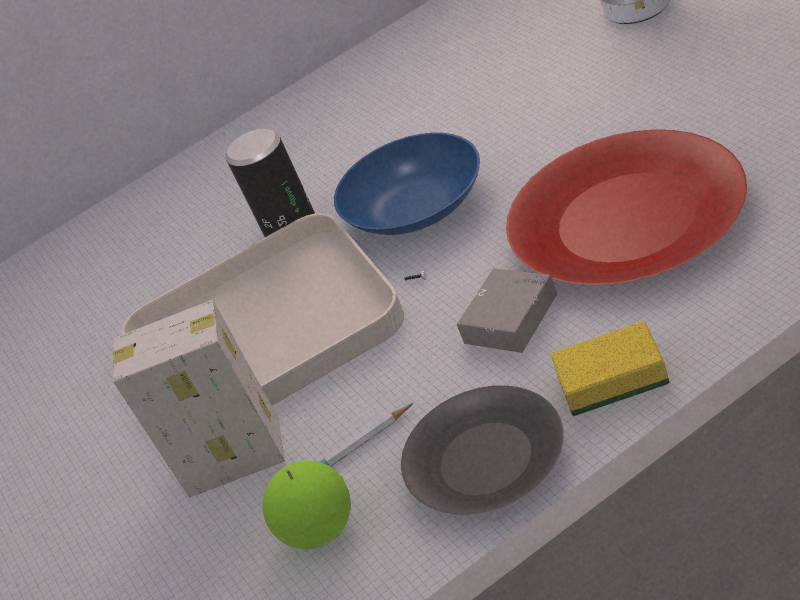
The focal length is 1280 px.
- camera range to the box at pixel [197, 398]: 1.1m
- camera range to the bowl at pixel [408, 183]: 1.5m
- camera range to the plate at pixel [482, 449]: 1.1m
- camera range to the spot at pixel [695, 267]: 1.2m
